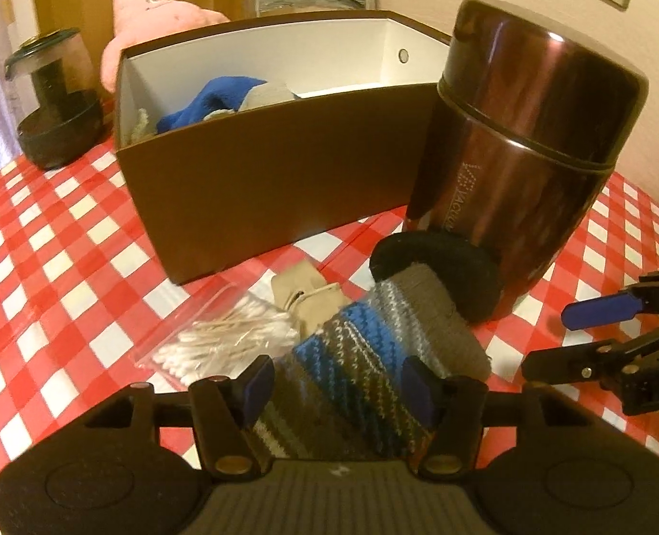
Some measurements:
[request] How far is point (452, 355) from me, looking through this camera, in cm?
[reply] 18.8 cm
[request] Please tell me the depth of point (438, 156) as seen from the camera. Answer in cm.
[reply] 18.6 cm
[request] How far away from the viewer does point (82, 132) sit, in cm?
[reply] 33.6 cm
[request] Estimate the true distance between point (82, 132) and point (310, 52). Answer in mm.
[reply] 301 mm
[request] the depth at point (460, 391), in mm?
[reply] 91 mm
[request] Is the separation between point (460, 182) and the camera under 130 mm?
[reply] no
